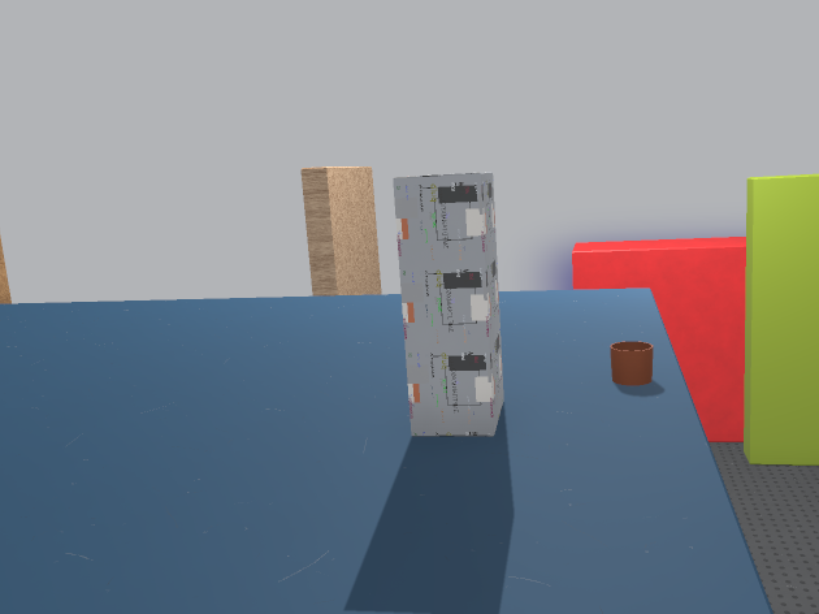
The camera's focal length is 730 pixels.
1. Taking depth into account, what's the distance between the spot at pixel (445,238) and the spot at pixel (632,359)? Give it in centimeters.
22
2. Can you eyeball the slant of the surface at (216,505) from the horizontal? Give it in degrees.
0
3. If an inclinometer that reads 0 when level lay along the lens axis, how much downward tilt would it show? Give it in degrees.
10
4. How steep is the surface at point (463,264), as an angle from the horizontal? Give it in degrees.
90
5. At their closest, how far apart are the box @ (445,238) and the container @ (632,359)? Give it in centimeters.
10
